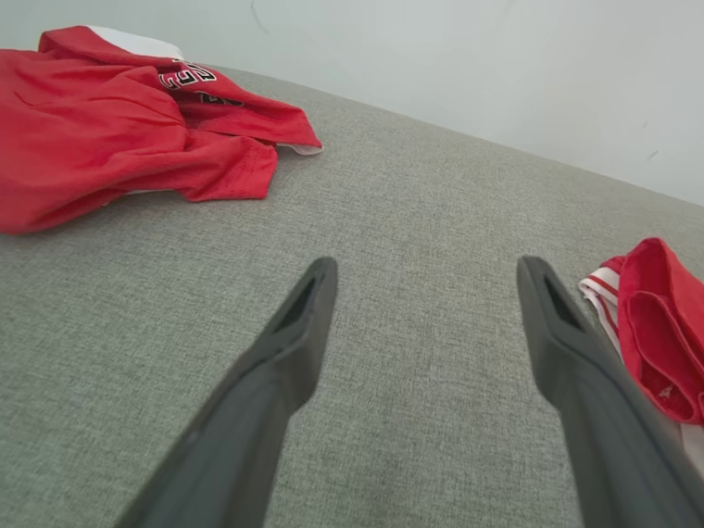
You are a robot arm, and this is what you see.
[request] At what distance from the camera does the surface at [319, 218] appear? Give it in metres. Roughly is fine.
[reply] 0.26
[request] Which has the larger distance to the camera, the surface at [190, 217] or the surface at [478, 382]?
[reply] surface at [190, 217]
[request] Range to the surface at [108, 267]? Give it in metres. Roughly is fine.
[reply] 0.22
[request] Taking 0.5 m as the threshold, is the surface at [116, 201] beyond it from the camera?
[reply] no
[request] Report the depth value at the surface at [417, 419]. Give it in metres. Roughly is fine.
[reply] 0.19
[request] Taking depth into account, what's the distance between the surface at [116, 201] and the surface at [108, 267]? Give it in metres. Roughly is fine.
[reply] 0.05
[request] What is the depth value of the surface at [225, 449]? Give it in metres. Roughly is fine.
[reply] 0.07
